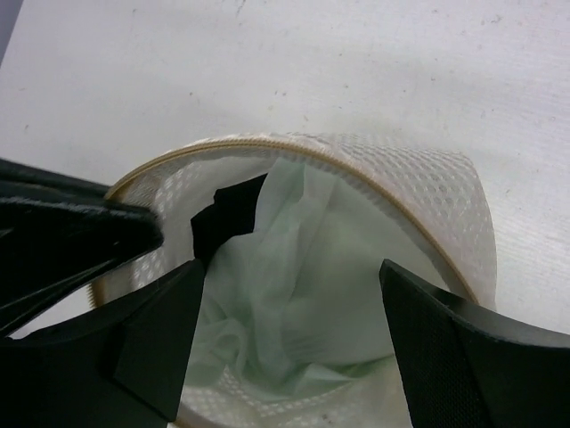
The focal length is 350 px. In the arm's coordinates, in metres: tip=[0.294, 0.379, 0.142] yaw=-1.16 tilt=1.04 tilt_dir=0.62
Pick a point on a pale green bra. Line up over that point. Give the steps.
Pale green bra: pixel (312, 294)
Spot straight below the gripper: (347, 263)
Error right in the picture ≈ 0.005 m, ignoring height (the point only appears left of the landing spot because of the viewpoint)
Error up in the picture ≈ -0.015 m
Picture right, in the arm's axes = (cos(yaw), sin(yaw)) = (cos(-1.16), sin(-1.16)) = (0.399, -0.917)
Picture up, in the arm's axes = (-sin(yaw), cos(yaw)) = (0.917, 0.399)
Move = error right × picture right + error up × picture up = 0.005 × (0.399, -0.917) + (-0.015) × (0.917, 0.399) = (-0.012, -0.011) m
Goal = tip + move = (0.294, 0.379) + (-0.012, -0.011) = (0.282, 0.368) m
Length of the move = √((-0.012)² + (-0.011)²) = 0.016 m
Lined up before moving (within 0.02 m)? 0.016 < 0.02, so yes
